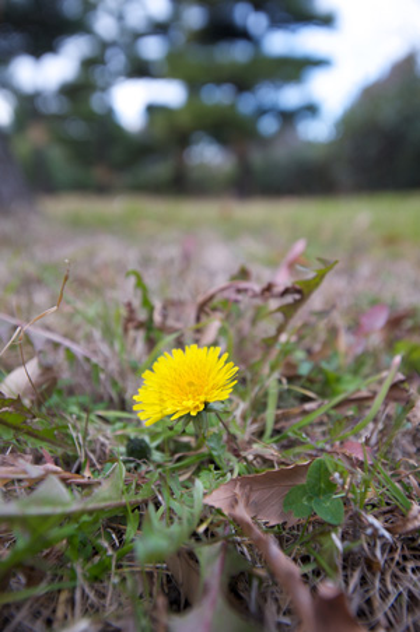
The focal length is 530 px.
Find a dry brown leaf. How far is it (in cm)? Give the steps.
Location: (261, 494)
Endpoints: (206, 504), (304, 481)
Size in pixels = sqrt((304 - 206)**2 + (504 - 481)**2) = 101 px
Actual size ~ 3.1 cm
Distance = focal length * actual size / size in pixels = 530 * 3.1 / 101 = 16.3 cm
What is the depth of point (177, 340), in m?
0.242
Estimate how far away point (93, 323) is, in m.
0.270
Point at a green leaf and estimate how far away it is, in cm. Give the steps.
Location: (301, 297)
Endpoints: (265, 341), (328, 262)
Size in pixels = sqrt((328 - 265)**2 + (341 - 262)**2) = 101 px
Actual size ~ 4.3 cm
Distance = focal length * actual size / size in pixels = 530 * 4.3 / 101 = 22.6 cm
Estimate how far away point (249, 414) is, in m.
0.207
